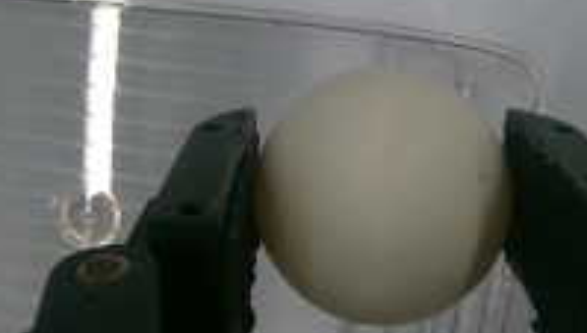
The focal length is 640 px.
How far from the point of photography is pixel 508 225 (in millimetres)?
86

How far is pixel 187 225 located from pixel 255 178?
0.025 meters

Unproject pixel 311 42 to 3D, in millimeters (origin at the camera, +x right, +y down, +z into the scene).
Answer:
(6, -42, 216)

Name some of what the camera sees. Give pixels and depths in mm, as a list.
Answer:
- cream-white ball (381, 198): 79 mm

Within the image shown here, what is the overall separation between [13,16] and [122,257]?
0.188 metres

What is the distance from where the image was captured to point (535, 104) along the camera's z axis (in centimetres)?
21.5

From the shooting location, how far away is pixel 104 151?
0.767ft

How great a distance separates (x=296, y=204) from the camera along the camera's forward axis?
0.084m

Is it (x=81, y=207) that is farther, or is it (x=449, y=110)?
(x=81, y=207)

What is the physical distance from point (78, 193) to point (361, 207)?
0.182 m

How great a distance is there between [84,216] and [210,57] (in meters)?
0.077

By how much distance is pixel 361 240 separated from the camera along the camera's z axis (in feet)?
0.263

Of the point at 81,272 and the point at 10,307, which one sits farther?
the point at 10,307

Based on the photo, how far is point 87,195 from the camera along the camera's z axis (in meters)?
0.239

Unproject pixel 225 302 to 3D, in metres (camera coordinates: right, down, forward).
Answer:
(-0.007, 0.014, 0.069)

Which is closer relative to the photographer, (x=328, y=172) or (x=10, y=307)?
(x=328, y=172)

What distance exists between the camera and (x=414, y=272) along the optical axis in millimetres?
81

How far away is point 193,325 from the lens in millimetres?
69
